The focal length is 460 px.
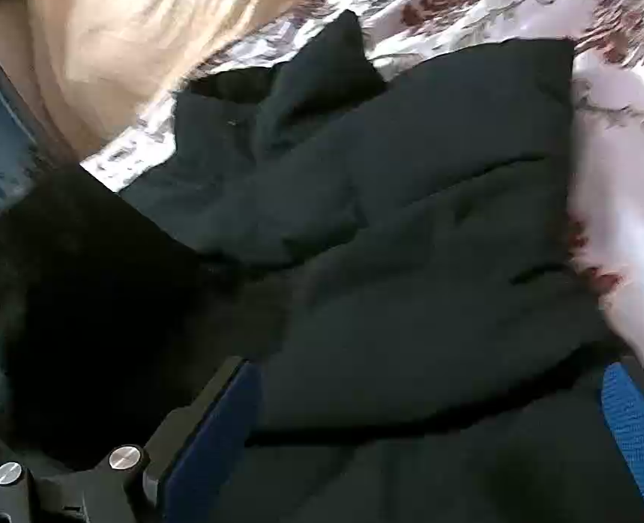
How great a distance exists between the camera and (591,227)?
19.7 cm

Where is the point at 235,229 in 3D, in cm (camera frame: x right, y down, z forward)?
(-5.9, -2.1, 31.1)

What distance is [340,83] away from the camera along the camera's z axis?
36.0 centimetres

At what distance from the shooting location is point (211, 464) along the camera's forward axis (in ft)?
0.278

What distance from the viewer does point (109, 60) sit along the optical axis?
3.546 ft

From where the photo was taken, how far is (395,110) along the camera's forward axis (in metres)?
0.290

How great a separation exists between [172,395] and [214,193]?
19.9cm

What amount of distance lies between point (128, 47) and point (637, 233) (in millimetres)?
1242

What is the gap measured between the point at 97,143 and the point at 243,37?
0.660 m

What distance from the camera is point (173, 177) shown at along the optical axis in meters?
0.436

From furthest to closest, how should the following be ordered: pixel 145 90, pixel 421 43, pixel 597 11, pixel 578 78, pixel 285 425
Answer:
1. pixel 145 90
2. pixel 421 43
3. pixel 597 11
4. pixel 578 78
5. pixel 285 425

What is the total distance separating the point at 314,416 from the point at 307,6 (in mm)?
1013

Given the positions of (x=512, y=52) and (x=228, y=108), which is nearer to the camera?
(x=512, y=52)

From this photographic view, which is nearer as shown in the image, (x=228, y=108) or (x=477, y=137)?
(x=477, y=137)

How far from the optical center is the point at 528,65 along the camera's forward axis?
0.250 meters

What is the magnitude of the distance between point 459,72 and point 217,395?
0.265 meters

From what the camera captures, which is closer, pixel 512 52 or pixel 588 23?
pixel 512 52

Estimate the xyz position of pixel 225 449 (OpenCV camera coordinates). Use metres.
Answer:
(-0.022, 0.040, 0.092)

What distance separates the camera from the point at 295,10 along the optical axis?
944 mm

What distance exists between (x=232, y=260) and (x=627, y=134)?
25.7 cm

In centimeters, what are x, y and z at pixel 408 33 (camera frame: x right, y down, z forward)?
(9.3, -27.1, 49.3)

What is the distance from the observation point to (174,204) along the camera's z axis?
0.404 metres

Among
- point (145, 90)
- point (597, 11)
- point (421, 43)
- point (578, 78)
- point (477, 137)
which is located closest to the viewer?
point (477, 137)
